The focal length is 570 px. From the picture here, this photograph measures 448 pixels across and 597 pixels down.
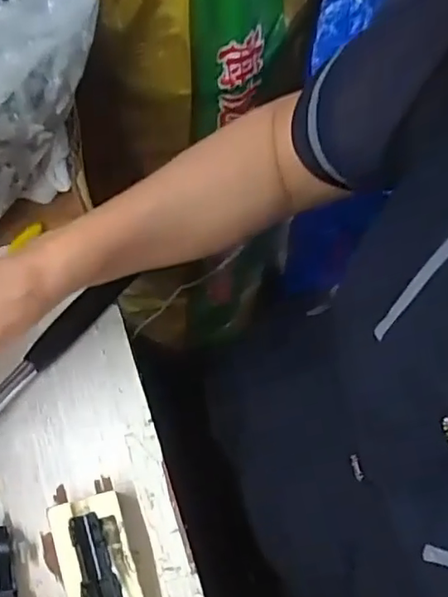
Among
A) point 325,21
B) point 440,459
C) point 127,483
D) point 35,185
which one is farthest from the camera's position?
point 325,21

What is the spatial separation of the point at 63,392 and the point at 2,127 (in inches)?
6.76

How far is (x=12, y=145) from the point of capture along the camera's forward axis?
1.179ft

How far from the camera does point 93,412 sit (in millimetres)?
382

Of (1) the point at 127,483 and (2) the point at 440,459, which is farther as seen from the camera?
(1) the point at 127,483

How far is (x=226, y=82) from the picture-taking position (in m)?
0.518

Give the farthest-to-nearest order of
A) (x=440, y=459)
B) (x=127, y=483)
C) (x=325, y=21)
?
1. (x=325, y=21)
2. (x=127, y=483)
3. (x=440, y=459)

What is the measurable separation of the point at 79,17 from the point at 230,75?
0.188m

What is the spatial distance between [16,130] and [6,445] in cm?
20.0

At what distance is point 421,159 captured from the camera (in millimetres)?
282

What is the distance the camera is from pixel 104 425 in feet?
1.245

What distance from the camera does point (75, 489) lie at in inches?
13.92

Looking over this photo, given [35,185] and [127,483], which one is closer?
[127,483]

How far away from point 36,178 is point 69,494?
0.766 ft

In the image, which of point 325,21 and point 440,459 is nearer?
point 440,459

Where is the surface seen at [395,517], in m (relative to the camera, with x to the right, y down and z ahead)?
(0.088, 0.116, 0.297)

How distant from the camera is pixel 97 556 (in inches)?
12.54

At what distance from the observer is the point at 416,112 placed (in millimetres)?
283

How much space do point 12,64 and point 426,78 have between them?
0.670ft

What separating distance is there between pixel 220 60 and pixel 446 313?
320 mm

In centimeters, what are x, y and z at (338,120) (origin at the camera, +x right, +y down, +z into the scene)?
(5.6, -8.9, 34.3)

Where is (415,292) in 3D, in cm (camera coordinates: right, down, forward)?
(8.2, 0.2, 27.7)

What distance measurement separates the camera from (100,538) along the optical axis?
1.063 feet
